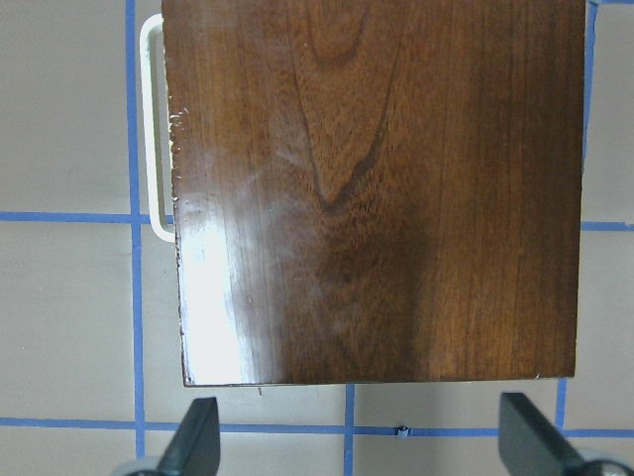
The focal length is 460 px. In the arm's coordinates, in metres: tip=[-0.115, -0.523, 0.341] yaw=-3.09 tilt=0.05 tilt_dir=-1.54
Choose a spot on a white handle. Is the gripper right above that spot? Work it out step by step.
White handle: at (153, 27)
Going straight down, the gripper lands at: (340, 314)
Error right in the picture: about -0.132 m
Error up in the picture: about 0.205 m
Picture right, in the arm's axes = (cos(yaw), sin(yaw)) = (cos(-3.09), sin(-3.09)) = (-0.999, -0.052)
Picture up, in the arm's axes = (-sin(yaw), cos(yaw)) = (0.052, -0.999)
Move = error right * picture right + error up * picture up = -0.132 * (-0.999, -0.052) + 0.205 * (0.052, -0.999) = (0.143, -0.198) m
New position = tip + move = (-0.115, -0.523) + (0.143, -0.198) = (0.028, -0.721) m
Distance to move = sqrt(0.143^2 + (-0.198)^2) = 0.244 m
Lined up (within 0.02 m)? 0.244 >= 0.02, so no
